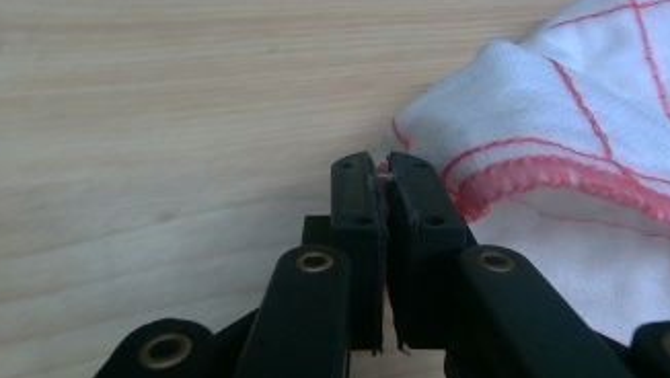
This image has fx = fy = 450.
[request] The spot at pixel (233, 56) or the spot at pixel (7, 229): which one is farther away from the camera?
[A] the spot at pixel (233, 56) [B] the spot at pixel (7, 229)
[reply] [A] the spot at pixel (233, 56)
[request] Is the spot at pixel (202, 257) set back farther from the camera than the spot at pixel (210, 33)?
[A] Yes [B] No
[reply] [B] No
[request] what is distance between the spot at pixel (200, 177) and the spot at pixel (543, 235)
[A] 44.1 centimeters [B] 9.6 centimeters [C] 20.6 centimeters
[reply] [B] 9.6 centimeters
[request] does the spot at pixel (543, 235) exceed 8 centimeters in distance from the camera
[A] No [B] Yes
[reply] [B] Yes
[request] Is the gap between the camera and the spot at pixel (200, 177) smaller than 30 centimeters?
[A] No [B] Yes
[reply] [B] Yes
